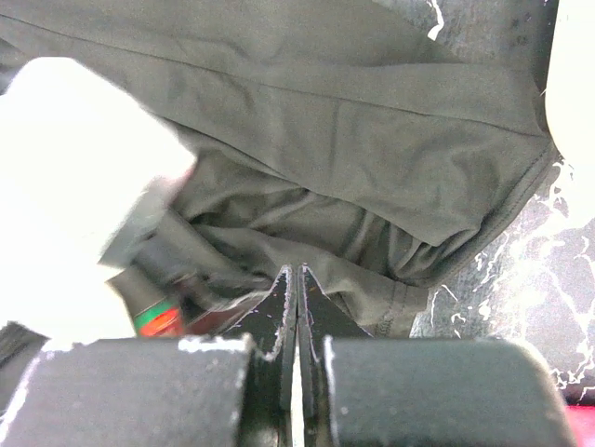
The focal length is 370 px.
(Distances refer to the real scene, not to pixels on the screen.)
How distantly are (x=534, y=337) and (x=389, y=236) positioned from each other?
0.371 feet

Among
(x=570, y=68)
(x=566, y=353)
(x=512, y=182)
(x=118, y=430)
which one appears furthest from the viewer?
(x=566, y=353)

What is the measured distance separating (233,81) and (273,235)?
0.098 meters

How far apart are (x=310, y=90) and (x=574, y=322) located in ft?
0.698

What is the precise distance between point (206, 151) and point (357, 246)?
0.372 ft

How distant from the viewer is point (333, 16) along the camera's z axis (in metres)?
0.197

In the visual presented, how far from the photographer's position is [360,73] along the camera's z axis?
0.665 ft

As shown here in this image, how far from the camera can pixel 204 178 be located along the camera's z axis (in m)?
0.238

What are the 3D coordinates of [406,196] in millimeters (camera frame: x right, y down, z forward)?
(63, -19, 217)

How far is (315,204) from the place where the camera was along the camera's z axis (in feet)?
0.752

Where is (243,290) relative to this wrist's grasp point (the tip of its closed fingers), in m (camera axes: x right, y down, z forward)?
(-0.036, 0.021, 0.085)

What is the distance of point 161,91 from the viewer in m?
0.226

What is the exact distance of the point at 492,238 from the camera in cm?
21.3

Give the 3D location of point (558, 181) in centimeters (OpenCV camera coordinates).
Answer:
(14.3, -2.6, 20.0)

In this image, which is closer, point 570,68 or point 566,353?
point 570,68

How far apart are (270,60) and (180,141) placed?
0.076m

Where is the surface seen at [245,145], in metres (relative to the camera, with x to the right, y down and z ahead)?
(-0.034, -0.051, 0.226)

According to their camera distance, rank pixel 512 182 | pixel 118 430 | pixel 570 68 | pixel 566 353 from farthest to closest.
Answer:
pixel 566 353, pixel 512 182, pixel 570 68, pixel 118 430

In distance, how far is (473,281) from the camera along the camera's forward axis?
225 mm

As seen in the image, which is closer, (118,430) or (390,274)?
(118,430)

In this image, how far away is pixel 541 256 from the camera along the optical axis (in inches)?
8.41

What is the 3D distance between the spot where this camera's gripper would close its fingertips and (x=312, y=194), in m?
0.089

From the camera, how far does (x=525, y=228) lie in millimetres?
211

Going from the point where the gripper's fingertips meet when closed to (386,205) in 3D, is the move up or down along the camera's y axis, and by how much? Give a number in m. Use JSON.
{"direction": "up", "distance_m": 0.033}

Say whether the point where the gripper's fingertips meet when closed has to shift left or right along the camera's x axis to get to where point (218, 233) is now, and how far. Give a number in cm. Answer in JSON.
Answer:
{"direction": "left", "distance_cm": 5.3}

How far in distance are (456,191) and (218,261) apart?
15.1cm
